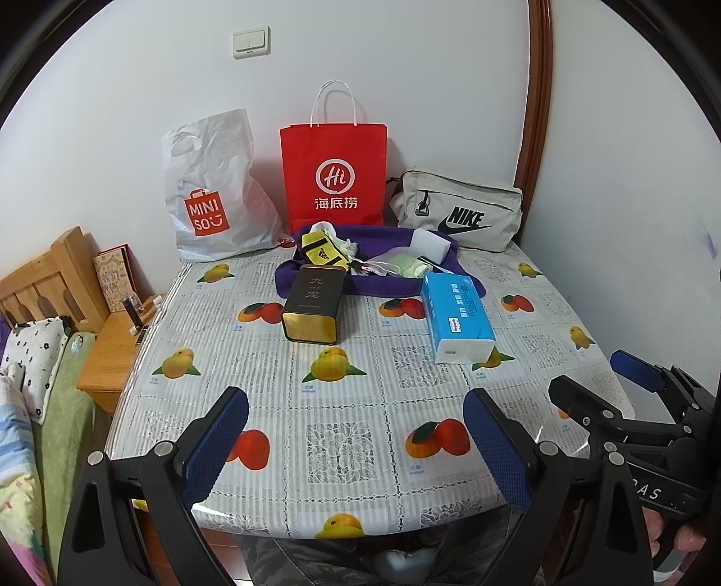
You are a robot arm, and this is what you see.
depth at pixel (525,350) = 41 centimeters
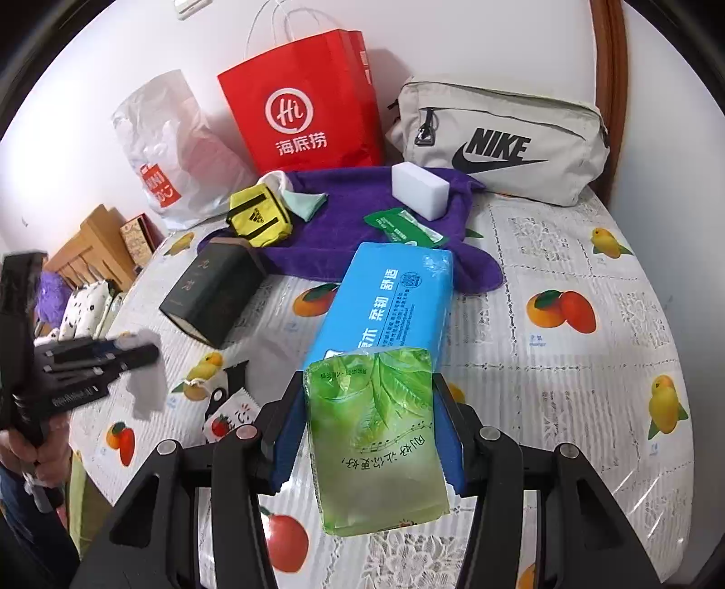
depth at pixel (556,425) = 17 centimeters
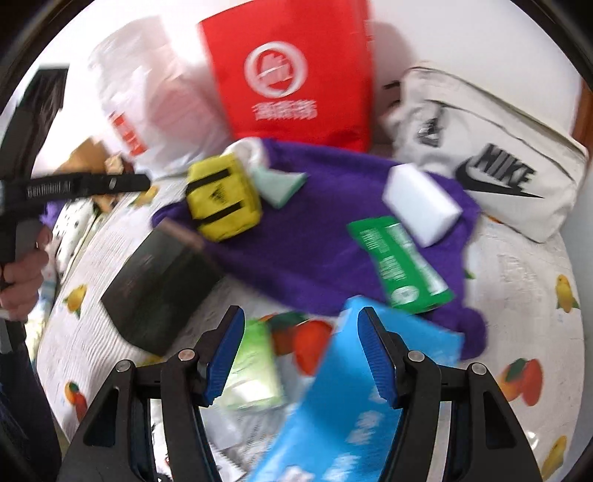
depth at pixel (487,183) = 21 centimeters
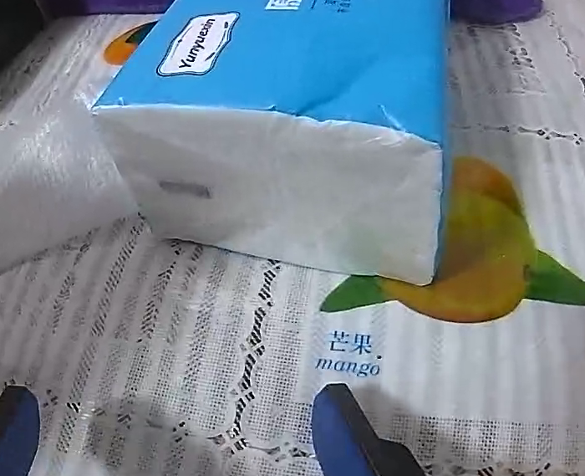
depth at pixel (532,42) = 21 centimeters
